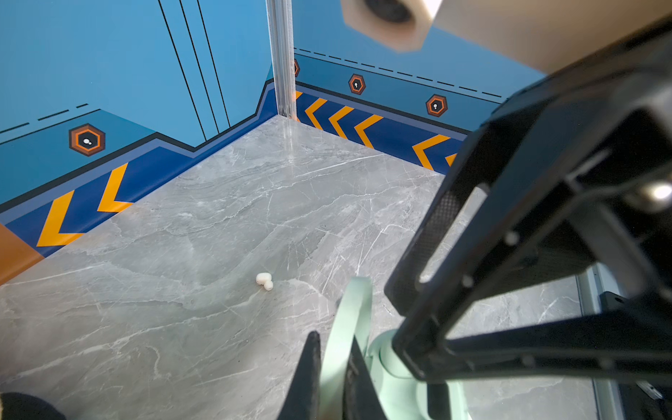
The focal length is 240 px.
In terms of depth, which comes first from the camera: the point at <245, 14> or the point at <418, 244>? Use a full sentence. Between the point at <245, 14> and the point at <418, 244>, the one that comes first in depth is the point at <418, 244>.
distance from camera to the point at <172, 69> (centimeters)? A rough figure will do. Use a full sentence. The point at <172, 69> has a depth from the camera of 44 cm.
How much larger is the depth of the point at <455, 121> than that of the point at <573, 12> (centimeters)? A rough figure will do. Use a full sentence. Relative to the point at <573, 12>, the point at <455, 121> is further back by 47 cm.
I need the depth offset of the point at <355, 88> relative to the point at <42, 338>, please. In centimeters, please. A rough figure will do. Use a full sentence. The depth of the point at <355, 88> minus the depth of the point at <42, 338> comes out to 32 cm.
